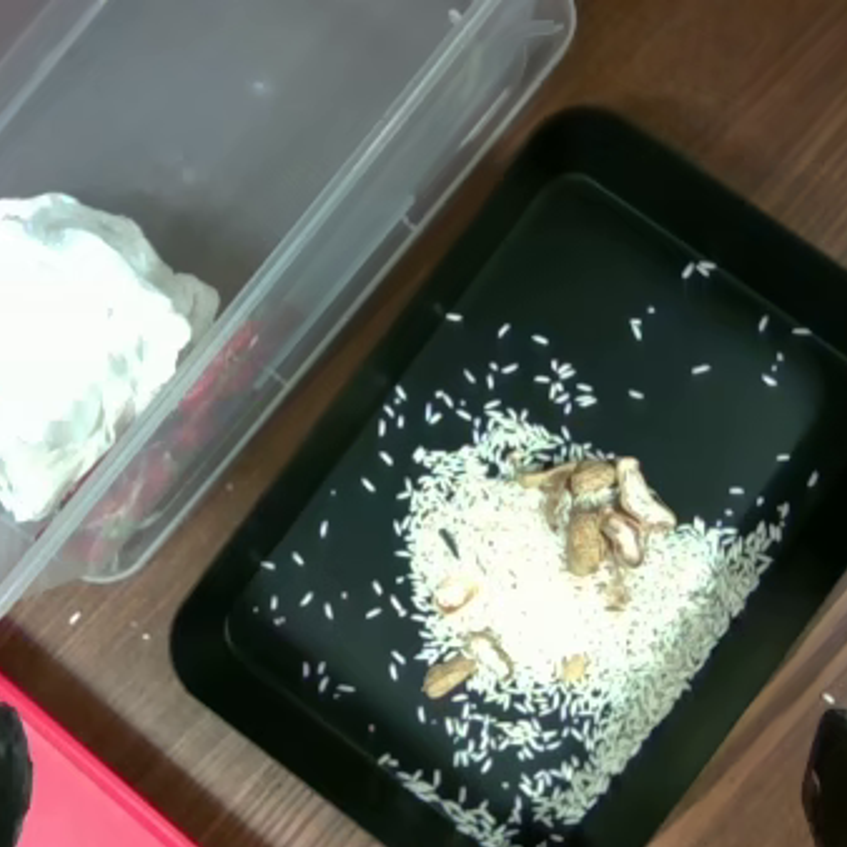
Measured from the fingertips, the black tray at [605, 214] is 287 mm away.
